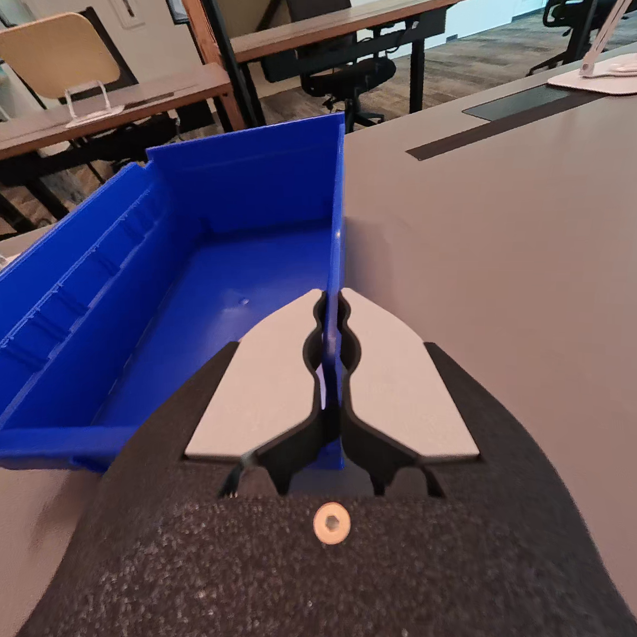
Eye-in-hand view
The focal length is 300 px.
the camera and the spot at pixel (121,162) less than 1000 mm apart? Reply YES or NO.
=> NO
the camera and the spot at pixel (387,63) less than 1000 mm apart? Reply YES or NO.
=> NO
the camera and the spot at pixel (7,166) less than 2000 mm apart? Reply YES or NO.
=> YES
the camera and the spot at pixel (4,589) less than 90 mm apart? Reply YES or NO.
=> NO
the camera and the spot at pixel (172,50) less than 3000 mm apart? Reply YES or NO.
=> NO
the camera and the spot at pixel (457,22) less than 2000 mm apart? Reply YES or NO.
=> NO
